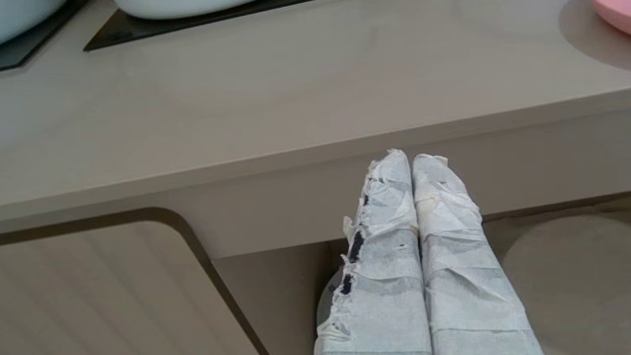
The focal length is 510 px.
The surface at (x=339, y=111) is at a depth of 0.39 m.
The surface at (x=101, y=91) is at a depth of 0.53 m.
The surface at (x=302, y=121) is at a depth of 0.39 m.
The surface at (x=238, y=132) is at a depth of 0.40 m.
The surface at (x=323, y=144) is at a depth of 0.36 m.
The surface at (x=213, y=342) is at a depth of 0.51 m.
